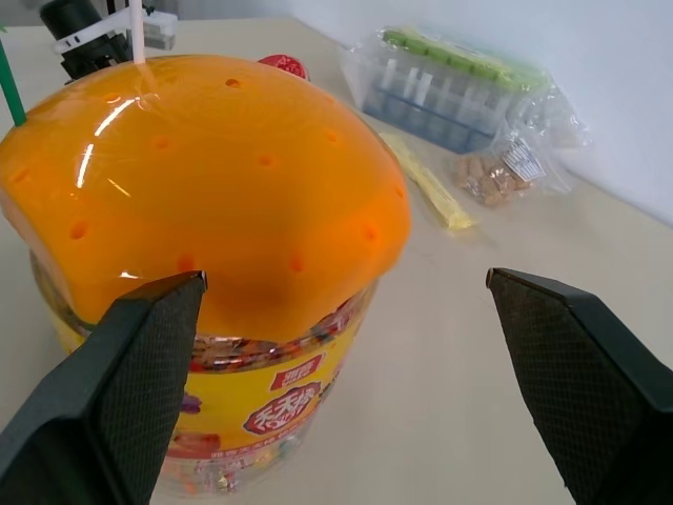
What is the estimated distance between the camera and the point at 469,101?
581mm

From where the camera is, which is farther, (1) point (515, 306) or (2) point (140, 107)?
(2) point (140, 107)

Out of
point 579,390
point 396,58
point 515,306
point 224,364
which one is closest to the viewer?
point 579,390

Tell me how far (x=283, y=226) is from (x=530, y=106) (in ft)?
1.824

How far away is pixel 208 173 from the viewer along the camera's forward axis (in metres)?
0.111

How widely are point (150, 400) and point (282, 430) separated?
0.110 m

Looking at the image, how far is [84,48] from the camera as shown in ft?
1.147

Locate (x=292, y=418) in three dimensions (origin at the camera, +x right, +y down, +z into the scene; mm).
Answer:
(-14, 66, 162)

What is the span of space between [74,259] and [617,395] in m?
0.116

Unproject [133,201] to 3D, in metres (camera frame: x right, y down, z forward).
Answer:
(-0.051, -0.013, 0.106)

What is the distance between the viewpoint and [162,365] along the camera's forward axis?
0.246 feet

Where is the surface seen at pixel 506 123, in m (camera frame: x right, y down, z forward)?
(0.240, -0.172, 0.554)

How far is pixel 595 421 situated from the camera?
0.214 feet

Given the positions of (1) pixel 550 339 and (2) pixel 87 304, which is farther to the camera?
(2) pixel 87 304

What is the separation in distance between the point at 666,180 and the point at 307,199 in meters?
0.674

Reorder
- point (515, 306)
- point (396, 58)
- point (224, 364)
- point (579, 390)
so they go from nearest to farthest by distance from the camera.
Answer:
point (579, 390)
point (515, 306)
point (224, 364)
point (396, 58)

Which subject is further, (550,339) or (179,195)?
(179,195)

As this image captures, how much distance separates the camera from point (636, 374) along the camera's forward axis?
6.0 cm

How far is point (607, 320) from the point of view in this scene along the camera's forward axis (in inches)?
2.78

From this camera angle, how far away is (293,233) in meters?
0.112

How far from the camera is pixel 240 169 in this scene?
0.114m

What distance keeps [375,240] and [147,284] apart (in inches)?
2.49

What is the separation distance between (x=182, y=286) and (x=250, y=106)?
0.074 m
